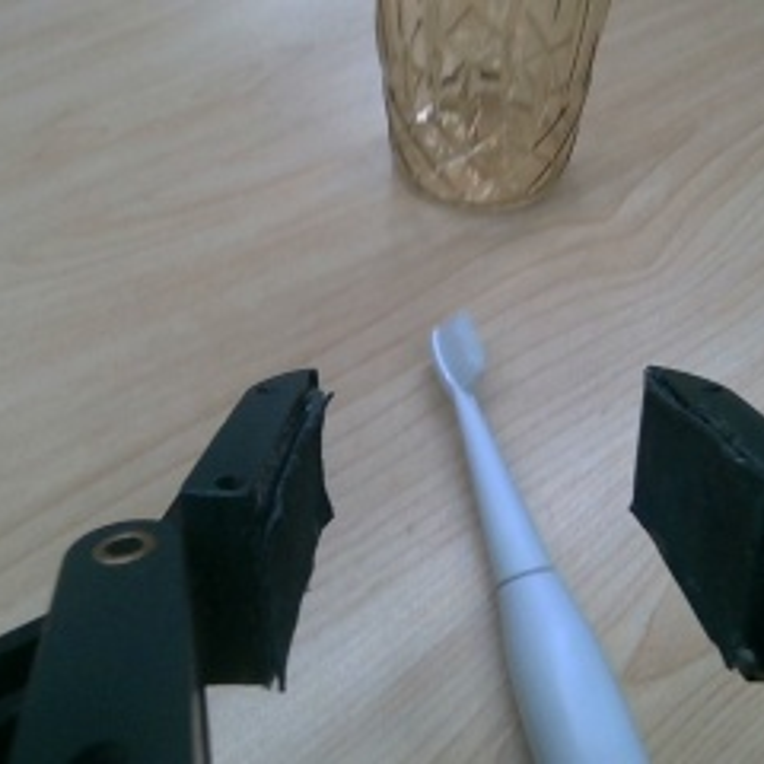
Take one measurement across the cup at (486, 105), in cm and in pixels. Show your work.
True span ≈ 6.7 cm
Endpoints: (386, 105), (584, 105)
Span in the image = 584 − 386 = 198 px
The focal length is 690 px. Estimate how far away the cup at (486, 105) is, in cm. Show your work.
Distance from the camera = focal length × true span / span in the image = 690 × 6.7 / 198 = 23.3 cm
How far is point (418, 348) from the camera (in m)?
0.229
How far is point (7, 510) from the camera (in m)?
0.204
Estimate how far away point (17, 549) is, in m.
0.198
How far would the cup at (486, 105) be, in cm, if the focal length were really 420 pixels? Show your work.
Distance from the camera = focal length × true span / span in the image = 420 × 6.7 / 198 = 14.2 cm
